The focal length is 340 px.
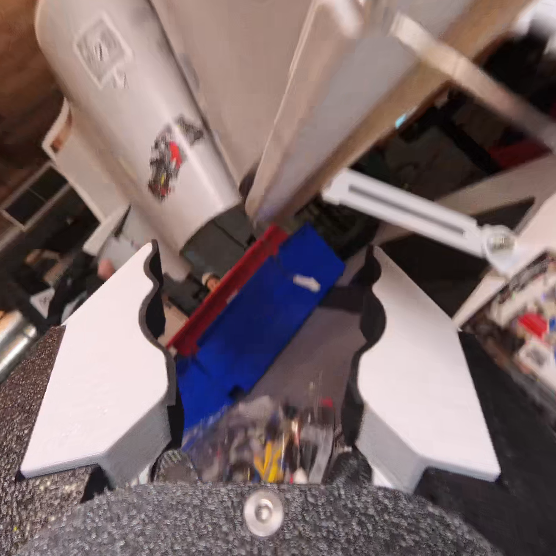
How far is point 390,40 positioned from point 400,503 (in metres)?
0.075

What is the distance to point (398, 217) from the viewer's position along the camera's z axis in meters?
0.226

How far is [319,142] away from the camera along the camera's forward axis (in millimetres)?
104

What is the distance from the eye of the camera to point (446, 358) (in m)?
0.082

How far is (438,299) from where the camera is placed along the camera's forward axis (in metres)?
0.290

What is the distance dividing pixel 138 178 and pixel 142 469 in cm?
21.3

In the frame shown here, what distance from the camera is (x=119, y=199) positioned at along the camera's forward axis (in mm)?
356

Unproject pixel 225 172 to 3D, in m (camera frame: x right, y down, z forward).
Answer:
(-0.034, -0.067, 0.213)

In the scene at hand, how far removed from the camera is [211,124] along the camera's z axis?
0.200 metres

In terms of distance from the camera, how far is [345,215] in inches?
81.98

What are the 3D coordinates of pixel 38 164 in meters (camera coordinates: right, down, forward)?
(-2.845, -1.356, 3.911)

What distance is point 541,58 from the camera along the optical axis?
5.756ft

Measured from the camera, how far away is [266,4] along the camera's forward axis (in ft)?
0.312

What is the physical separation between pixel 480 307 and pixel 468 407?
0.563ft

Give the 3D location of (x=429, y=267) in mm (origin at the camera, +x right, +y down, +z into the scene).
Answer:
(149, -12, 344)

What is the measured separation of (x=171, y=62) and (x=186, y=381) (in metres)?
0.433
